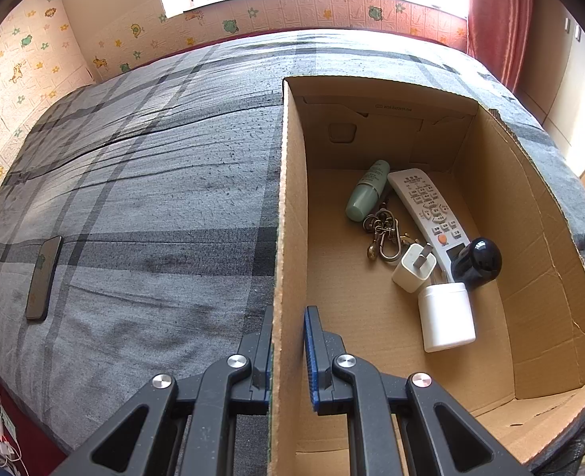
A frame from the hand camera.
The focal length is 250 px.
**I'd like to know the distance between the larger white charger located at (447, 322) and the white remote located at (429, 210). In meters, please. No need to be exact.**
around 0.11 metres

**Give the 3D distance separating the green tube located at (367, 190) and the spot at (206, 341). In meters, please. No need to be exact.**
around 0.20 metres

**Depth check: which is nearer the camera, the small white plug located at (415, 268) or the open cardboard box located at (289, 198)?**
the open cardboard box

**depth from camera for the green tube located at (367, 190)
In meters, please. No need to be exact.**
around 0.22 metres

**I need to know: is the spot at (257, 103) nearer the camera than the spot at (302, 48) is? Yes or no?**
yes

